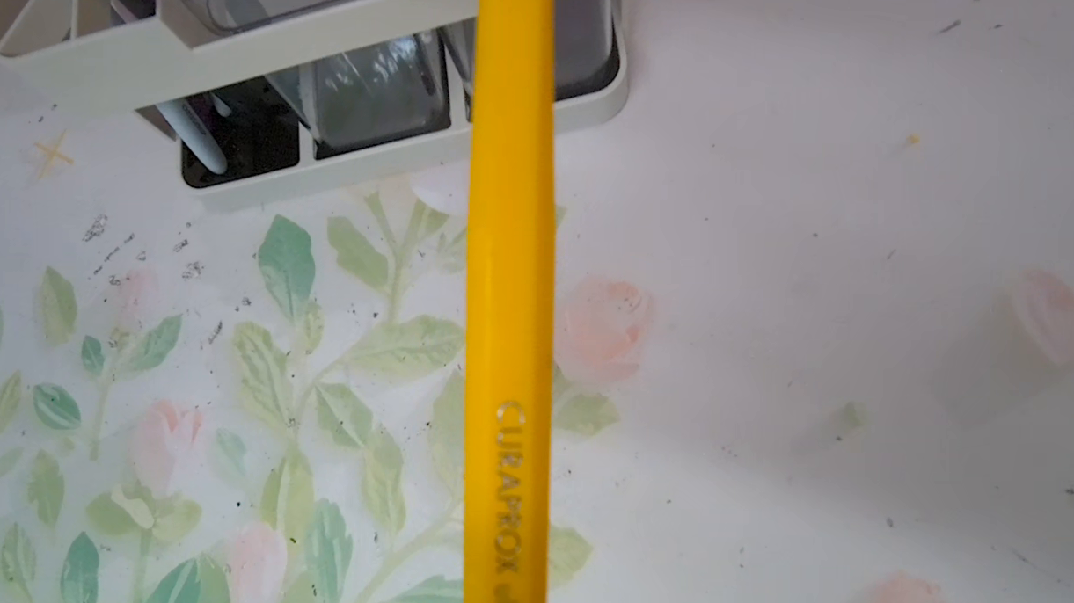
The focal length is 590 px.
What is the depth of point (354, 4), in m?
0.20
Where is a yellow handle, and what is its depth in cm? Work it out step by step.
Position in the image: (497, 565)
Opposite edges: (466, 332), (551, 333)
Apparent size = √((551 - 466)² + (333 - 332)²) = 85 px
Physical size ≈ 1.1 cm
Depth = focal length · physical size / apparent size = 590 · 1.1 / 85 = 7.6 cm
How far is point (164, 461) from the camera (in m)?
0.30
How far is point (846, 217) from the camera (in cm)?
25.1
